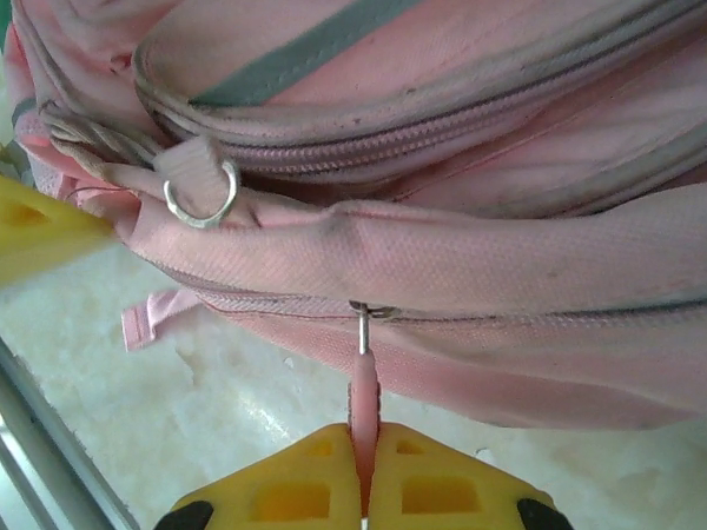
Q1. Depth difference? the spot at <178, 299> vs. the spot at <480, 504>. Answer in a sentence.
A1. The front-to-back separation from the spot at <480, 504> back to the spot at <178, 299> is 203 millimetres.

Q2. Where along the depth axis is the spot at <88, 452>, counting from the camera? Answer in a sentence.
A2. From the look of it, the spot at <88, 452> is 267 millimetres from the camera.

Q3. How much farther away does the spot at <144, 350> sit than the spot at <576, 457>? Answer in a sentence.
A3. Seen from the camera, the spot at <144, 350> lies further off than the spot at <576, 457> by about 94 millimetres.

Q4. i need the depth for the spot at <508, 435>
Answer in a sentence.
A4. The picture puts the spot at <508, 435> at a depth of 184 millimetres.

